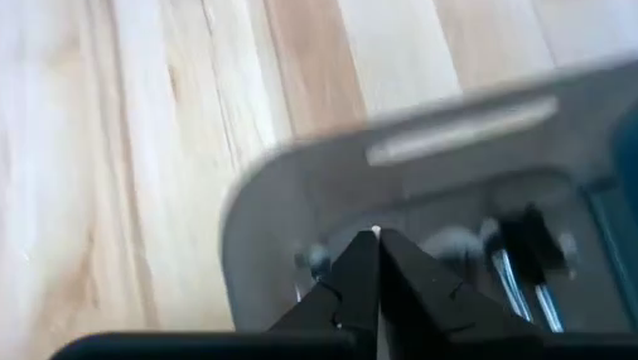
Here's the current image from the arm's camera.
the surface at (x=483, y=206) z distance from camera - 16.4 cm.
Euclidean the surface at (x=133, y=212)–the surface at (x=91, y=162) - 3.4 cm.
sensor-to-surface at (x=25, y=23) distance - 21.9 cm.
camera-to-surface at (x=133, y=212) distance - 19.2 cm.
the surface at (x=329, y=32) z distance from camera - 19.5 cm.
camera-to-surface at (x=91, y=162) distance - 19.9 cm.
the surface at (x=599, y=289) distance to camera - 15.4 cm.
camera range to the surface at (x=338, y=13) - 19.6 cm.
